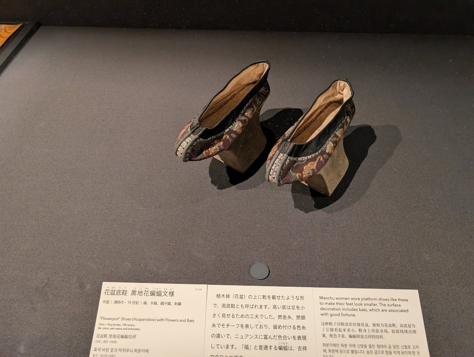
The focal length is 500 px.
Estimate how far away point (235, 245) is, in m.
0.75
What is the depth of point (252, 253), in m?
0.74
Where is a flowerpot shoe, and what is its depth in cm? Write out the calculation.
Location: (315, 142)
Edge pixels: (292, 182), (350, 84)
Size in the image = sqrt((350 - 292)**2 + (182 - 84)**2) = 114 px
Real size ~ 16.5 cm
Depth = focal length * real size / size in the image = 500 * 16.5 / 114 = 72.4 cm
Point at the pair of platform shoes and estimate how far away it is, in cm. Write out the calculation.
Location: (249, 140)
Edge pixels: (187, 123), (341, 140)
Size in the image = sqrt((341 - 187)**2 + (140 - 123)**2) = 155 px
Real size ~ 23.2 cm
Depth = focal length * real size / size in the image = 500 * 23.2 / 155 = 74.8 cm
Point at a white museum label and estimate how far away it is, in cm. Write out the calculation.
Location: (255, 322)
Edge pixels: (97, 320), (423, 325)
Size in the image = sqrt((423 - 97)**2 + (325 - 320)**2) = 326 px
Real size ~ 43.5 cm
Depth = focal length * real size / size in the image = 500 * 43.5 / 326 = 66.7 cm
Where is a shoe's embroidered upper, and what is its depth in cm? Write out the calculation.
Location: (308, 151)
Edge pixels: (270, 181), (354, 108)
Size in the image = sqrt((354 - 270)**2 + (181 - 108)**2) = 111 px
Real size ~ 15.5 cm
Depth = focal length * real size / size in the image = 500 * 15.5 / 111 = 69.8 cm
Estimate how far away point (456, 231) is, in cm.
74.3
